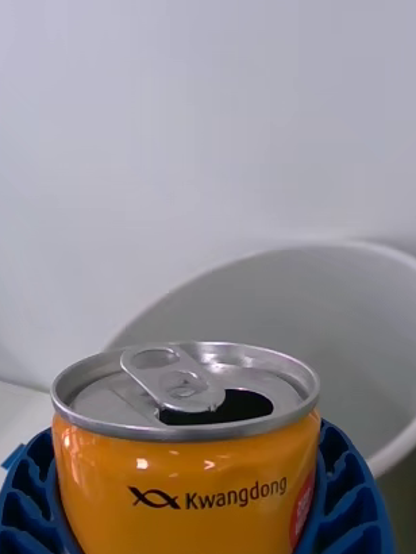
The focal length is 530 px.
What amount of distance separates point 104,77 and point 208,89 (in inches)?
3.42

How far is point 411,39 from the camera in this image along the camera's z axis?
0.25m

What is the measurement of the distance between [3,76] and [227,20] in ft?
0.70

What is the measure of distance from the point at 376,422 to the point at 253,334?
0.11 m

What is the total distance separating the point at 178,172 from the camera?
0.38m

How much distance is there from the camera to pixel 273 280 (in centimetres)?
36.8

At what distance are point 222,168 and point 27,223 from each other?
24.2 cm

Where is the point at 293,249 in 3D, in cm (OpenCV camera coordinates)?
(5.7, -1.9, 35.5)

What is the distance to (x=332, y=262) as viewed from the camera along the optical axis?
1.134 feet

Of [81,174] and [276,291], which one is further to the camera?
[81,174]

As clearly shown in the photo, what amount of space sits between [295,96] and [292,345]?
0.568ft

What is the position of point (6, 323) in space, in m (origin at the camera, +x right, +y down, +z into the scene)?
(-0.251, 0.058, 0.652)

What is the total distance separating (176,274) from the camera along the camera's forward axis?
1.462ft

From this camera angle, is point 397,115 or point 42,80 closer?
point 397,115

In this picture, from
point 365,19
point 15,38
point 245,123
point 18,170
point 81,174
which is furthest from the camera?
point 18,170

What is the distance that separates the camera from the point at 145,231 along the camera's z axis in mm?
434

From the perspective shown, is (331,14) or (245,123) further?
(245,123)

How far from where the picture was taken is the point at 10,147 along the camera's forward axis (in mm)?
461

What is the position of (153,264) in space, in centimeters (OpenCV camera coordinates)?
(-4.7, -1.1, 45.2)

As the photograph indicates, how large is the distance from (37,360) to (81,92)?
38.6 centimetres

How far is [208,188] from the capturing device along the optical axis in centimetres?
37.7

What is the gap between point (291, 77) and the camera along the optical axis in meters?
0.30

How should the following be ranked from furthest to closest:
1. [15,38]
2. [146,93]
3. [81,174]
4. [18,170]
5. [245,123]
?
[18,170], [81,174], [15,38], [146,93], [245,123]
